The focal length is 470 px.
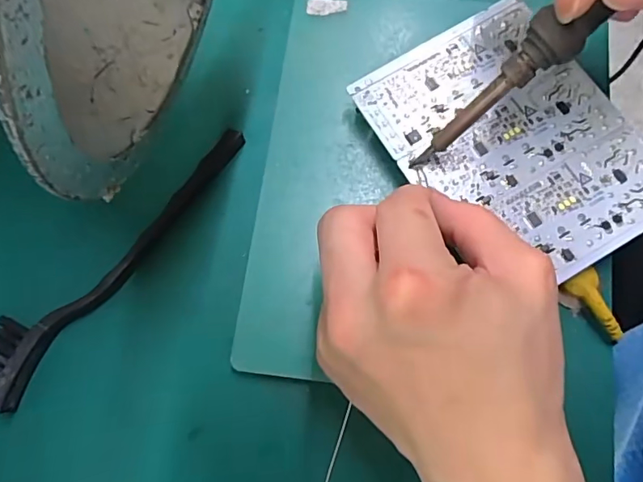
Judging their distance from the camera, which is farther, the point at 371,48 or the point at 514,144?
the point at 371,48

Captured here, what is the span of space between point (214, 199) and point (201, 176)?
1.4 centimetres

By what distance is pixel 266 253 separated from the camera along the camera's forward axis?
0.230m

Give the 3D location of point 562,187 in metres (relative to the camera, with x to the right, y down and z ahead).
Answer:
(0.113, -0.025, 0.221)

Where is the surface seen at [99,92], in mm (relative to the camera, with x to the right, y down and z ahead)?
(-92, -62, 199)

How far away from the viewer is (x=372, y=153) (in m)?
0.249

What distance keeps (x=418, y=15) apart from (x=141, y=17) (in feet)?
0.496

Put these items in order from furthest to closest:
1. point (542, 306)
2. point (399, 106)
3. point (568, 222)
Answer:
1. point (399, 106)
2. point (568, 222)
3. point (542, 306)

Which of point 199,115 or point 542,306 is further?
point 199,115

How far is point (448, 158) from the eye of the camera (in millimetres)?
229

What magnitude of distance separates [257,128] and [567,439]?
198 mm

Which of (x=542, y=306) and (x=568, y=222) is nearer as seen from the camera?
(x=542, y=306)

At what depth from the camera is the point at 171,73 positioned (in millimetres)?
226

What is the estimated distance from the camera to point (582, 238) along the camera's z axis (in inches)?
8.42

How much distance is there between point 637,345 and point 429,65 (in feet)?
0.889

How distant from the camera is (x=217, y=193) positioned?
0.805 ft

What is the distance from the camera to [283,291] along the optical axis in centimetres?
22.5

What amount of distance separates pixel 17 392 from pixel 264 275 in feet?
0.399

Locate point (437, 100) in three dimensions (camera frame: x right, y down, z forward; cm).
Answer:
(5.8, -7.1, 23.8)

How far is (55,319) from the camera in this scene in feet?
0.727

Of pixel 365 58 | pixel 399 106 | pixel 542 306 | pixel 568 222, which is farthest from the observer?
pixel 365 58

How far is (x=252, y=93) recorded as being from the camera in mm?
265

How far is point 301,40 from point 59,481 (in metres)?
0.250
